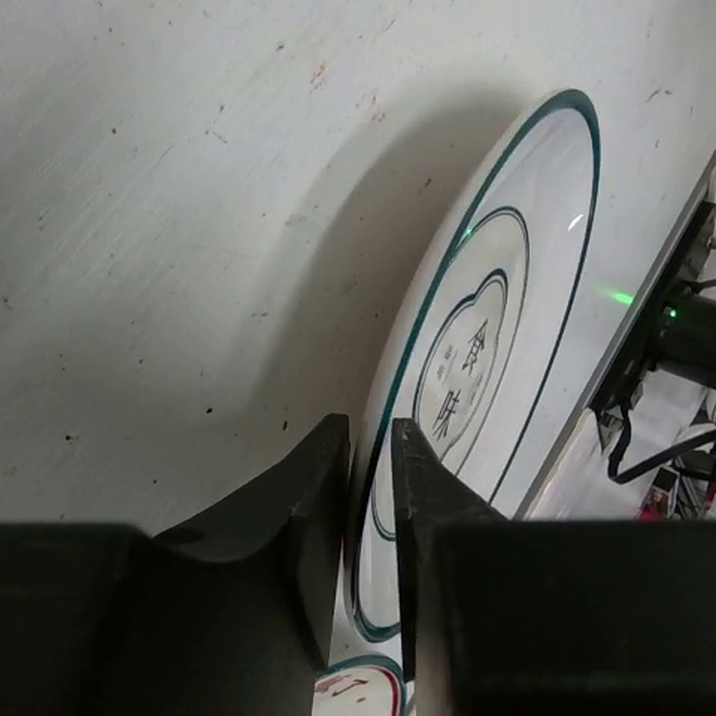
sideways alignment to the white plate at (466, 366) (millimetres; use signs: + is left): -33
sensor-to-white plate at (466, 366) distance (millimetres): 217
